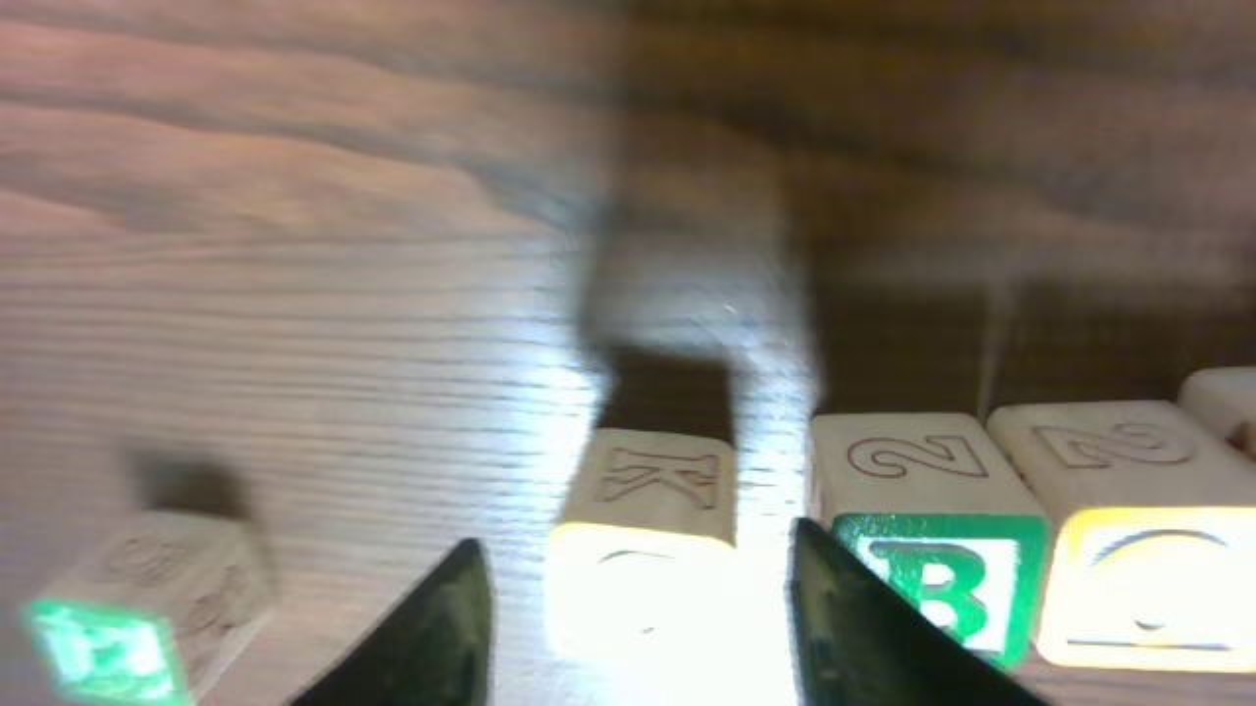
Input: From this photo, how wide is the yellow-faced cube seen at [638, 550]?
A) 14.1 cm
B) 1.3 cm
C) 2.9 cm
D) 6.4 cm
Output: C) 2.9 cm
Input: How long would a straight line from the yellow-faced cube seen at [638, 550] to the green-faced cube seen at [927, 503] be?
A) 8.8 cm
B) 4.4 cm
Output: B) 4.4 cm
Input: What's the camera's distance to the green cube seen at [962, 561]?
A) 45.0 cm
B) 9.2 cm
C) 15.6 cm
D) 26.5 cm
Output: B) 9.2 cm
